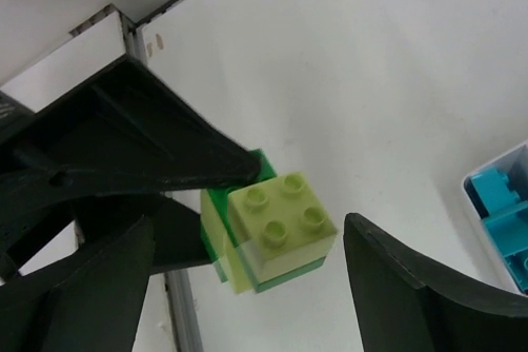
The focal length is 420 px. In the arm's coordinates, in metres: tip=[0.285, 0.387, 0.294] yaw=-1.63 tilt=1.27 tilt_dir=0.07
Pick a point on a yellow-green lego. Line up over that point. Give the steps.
Yellow-green lego: pixel (285, 231)
Where the gripper would land: (250, 225)
Offset right in the image ≈ 0.013 m
Offset up in the image ≈ -0.003 m
Image right, in the arm's axes = (cos(yaw), sin(yaw)) = (cos(-1.63), sin(-1.63)) = (-0.059, -0.998)
Image up, in the arm's axes = (-sin(yaw), cos(yaw)) = (0.998, -0.059)
Move = offset right × image right + offset up × image up = 0.013 × (-0.059, -0.998) + (-0.003) × (0.998, -0.059) = (-0.004, -0.013) m
Goal = tip + move = (0.285, 0.387) + (-0.004, -0.013) = (0.281, 0.374) m
Length of the move = √((-0.004)² + (-0.013)²) = 0.014 m
Lined up before the move (within 0.02 m)? 0.014 < 0.02, so yes
